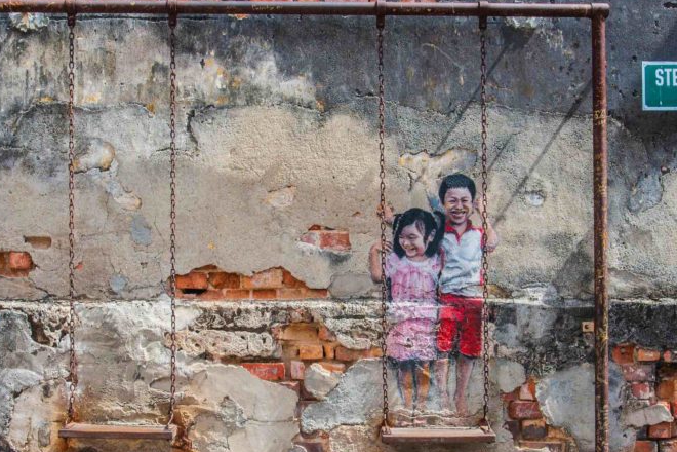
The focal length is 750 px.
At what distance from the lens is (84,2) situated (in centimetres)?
297

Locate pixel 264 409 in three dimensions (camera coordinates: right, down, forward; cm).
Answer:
(-30, 74, 301)

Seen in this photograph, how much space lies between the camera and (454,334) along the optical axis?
306cm

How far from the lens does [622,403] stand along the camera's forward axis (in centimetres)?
306

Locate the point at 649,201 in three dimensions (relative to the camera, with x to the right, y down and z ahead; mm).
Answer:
(1298, -98, 3157)

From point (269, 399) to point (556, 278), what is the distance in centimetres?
128

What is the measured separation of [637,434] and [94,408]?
7.29ft

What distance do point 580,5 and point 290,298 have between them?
1.64 meters

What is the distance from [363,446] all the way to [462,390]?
18.2 inches

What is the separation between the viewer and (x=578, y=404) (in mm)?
3040

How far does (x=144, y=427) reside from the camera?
9.51 feet

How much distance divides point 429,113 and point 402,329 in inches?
35.3

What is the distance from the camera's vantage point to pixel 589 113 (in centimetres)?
316

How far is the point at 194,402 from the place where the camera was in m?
3.01

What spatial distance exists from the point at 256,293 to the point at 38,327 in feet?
2.92

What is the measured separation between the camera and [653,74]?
3.13m

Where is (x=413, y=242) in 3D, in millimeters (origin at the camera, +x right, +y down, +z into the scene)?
(310, 71, 3094)

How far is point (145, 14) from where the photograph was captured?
3.14m
